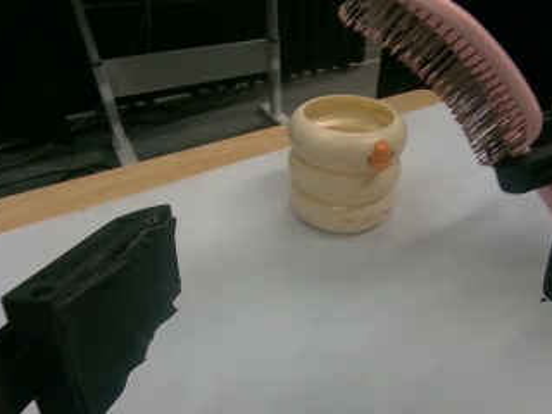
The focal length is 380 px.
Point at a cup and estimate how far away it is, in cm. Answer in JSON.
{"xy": [349, 164], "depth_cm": 29.5}
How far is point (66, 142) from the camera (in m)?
1.45
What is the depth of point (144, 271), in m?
0.07
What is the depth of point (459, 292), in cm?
29.7
